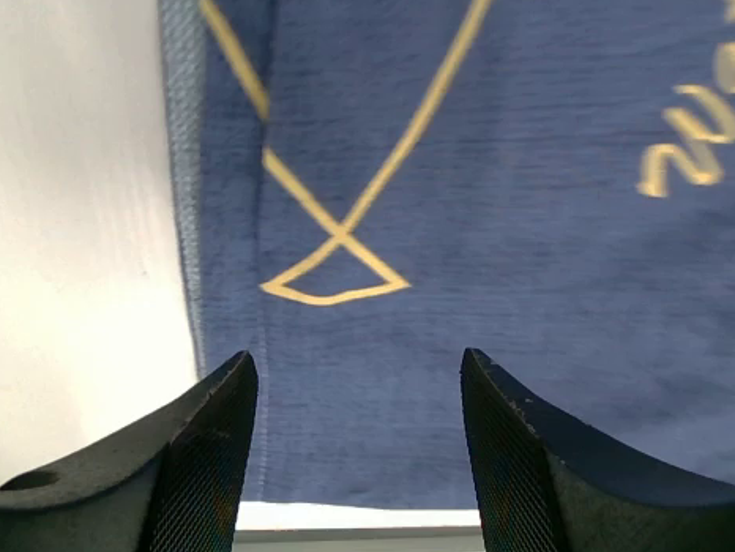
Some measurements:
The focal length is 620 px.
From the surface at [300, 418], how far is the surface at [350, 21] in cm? 14.2
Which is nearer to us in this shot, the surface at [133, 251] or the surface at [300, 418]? surface at [133, 251]
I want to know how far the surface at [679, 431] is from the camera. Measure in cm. 25.2
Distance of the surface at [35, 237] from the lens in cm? 19.4
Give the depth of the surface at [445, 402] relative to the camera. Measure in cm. 23.3
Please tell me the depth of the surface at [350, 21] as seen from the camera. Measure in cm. 16.3
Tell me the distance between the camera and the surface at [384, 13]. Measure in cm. 16.2
